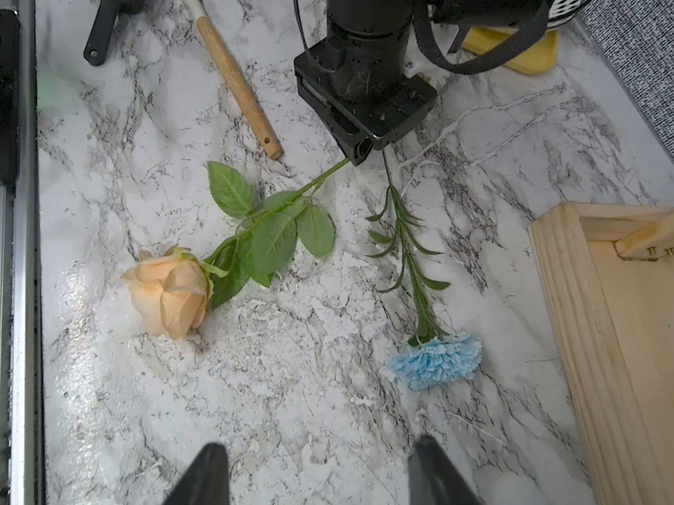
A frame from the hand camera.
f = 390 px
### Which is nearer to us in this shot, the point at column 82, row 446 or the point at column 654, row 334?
point at column 82, row 446

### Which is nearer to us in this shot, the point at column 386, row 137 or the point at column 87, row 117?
point at column 386, row 137

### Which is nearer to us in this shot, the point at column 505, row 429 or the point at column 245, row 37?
point at column 505, row 429

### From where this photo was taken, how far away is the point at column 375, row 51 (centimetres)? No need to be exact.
26

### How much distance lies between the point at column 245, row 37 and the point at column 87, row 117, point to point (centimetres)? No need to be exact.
20

